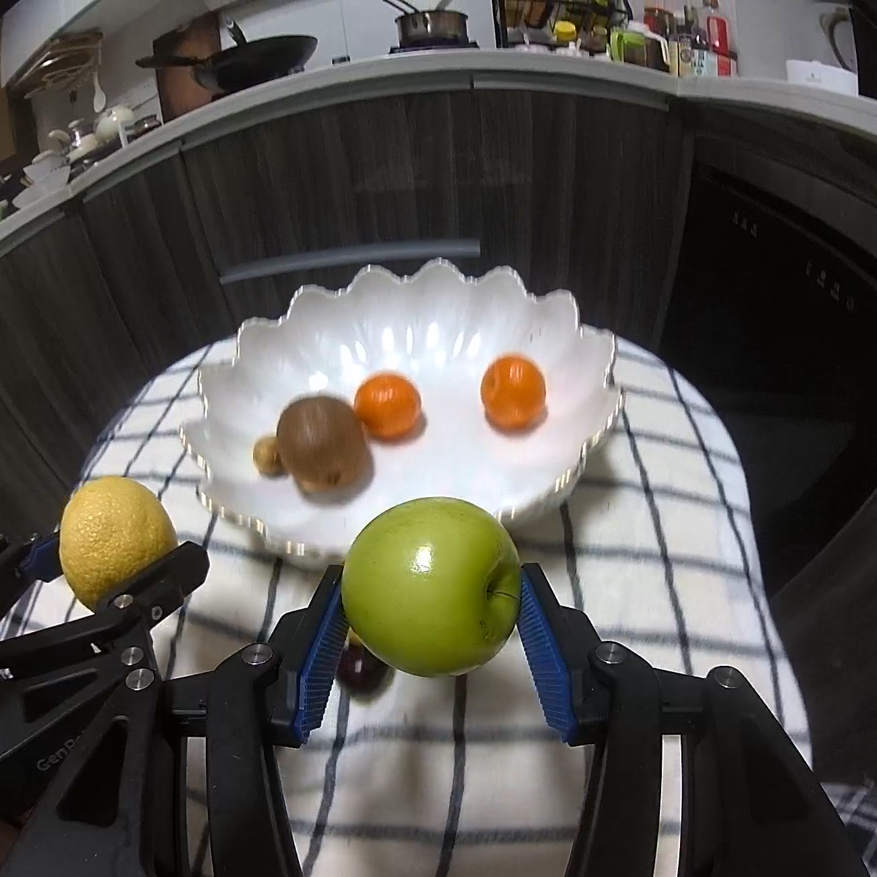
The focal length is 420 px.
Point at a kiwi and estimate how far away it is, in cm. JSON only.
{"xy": [324, 439], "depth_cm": 23.7}
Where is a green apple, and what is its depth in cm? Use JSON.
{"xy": [432, 587], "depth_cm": 8.8}
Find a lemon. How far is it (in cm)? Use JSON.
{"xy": [110, 541], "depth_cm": 11.3}
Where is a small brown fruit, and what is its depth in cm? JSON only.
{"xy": [268, 455], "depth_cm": 25.7}
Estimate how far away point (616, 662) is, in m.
0.07
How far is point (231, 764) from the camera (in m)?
0.04
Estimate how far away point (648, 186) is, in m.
0.57
